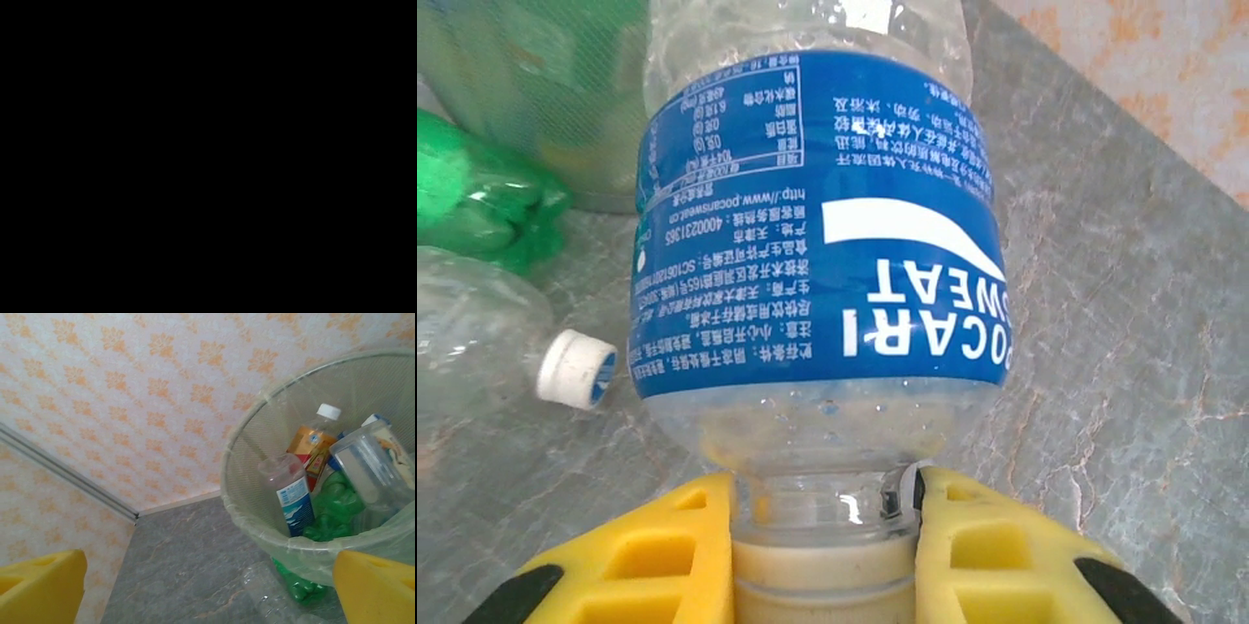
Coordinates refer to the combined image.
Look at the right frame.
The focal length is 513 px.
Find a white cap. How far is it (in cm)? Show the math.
Pixel: (577, 371)
Edge pixels: (564, 405), (589, 337)
Size in pixels = sqrt((589 - 564)**2 + (405 - 337)**2) = 72 px
Actual size ~ 2.9 cm
Distance = focal length * actual size / size in pixels = 513 * 2.9 / 72 = 20.7 cm
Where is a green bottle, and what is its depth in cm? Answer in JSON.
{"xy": [476, 195], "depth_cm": 22.5}
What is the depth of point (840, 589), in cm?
6.4
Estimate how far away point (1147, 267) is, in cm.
36.3
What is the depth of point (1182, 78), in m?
0.467
